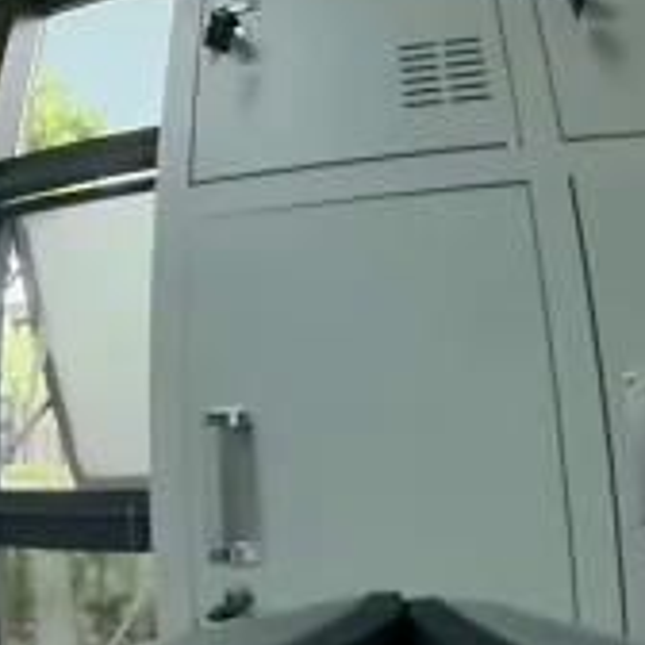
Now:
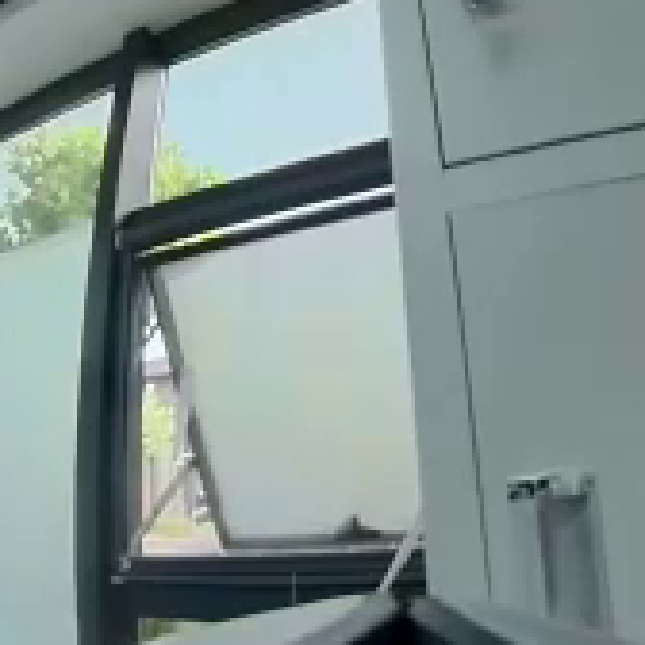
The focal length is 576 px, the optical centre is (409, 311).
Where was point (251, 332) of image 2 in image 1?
[106, 281]
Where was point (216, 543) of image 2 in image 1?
[69, 479]
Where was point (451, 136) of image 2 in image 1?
[199, 158]
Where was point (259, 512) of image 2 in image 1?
[110, 451]
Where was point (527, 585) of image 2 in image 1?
[210, 484]
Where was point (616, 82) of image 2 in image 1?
[321, 127]
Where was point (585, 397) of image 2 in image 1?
[257, 359]
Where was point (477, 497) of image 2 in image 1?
[183, 422]
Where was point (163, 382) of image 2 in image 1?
[22, 325]
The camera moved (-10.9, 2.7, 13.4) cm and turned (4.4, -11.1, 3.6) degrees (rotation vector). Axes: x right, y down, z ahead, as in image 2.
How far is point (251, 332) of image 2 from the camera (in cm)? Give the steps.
Match in image 1: (106, 281)
Lens distortion: too large to triangulate
Depth by eye ≈ 134.2 cm
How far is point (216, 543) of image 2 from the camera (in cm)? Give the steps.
Match in image 1: (69, 479)
Lens distortion: too large to triangulate
Depth by eye ≈ 128.2 cm
